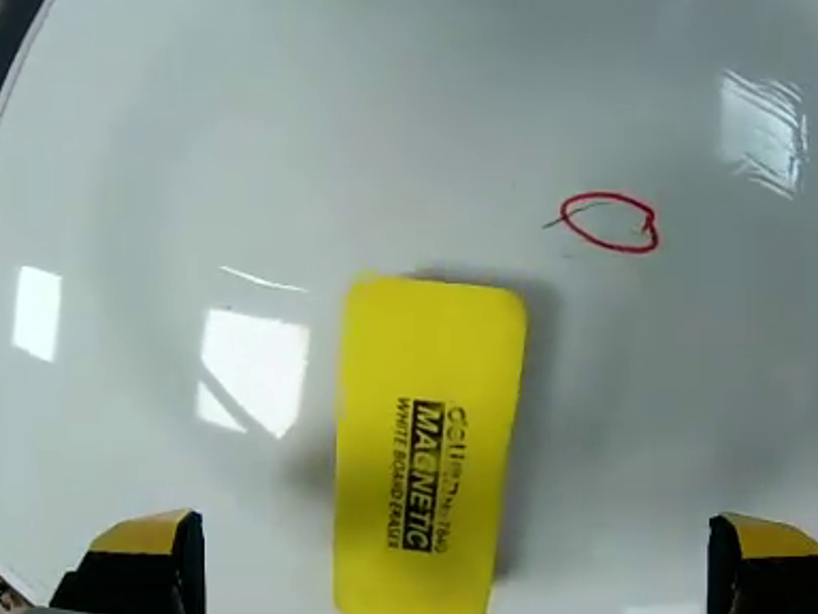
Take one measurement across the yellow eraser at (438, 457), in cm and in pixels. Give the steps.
Actual span ≈ 4.6 cm
Opposite edges: (338, 447), (505, 464)
Span in pixels = √((505 − 338)² + (464 − 447)²) = 168 px
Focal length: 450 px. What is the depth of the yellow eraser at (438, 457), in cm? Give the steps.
Depth = focal length × actual span / span in pixels = 450 × 4.6 / 168 = 12.3 cm
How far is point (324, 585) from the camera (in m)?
0.146
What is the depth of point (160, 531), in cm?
6.5
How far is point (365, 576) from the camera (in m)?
0.119
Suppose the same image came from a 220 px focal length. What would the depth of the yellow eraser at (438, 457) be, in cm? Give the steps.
Depth = focal length × actual span / span in pixels = 220 × 4.6 / 168 = 6.0 cm
